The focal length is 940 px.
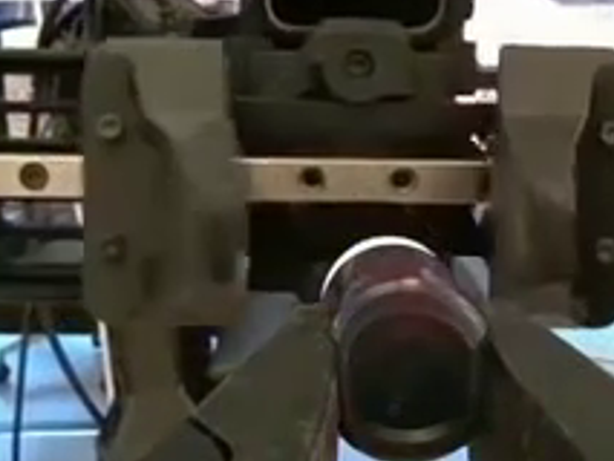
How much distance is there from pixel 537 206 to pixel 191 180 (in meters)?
0.068

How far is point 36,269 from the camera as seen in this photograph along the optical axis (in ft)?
0.707

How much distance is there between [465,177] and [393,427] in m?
0.113

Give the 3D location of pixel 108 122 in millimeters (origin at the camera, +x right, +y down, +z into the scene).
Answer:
(-39, -21, 182)

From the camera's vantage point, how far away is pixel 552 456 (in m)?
0.074

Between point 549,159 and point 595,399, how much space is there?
0.110m

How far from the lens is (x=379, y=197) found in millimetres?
206

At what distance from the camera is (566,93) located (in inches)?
7.29

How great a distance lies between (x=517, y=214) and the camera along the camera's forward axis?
0.184m

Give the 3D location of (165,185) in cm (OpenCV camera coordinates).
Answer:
(-2.6, -0.8, 17.4)

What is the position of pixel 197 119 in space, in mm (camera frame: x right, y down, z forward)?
(-21, -21, 180)

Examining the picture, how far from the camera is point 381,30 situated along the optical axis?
0.213m

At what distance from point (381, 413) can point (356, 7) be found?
142mm

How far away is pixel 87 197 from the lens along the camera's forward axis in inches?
7.13

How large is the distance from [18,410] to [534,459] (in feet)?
9.417

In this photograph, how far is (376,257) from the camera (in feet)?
0.387

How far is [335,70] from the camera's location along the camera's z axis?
209mm
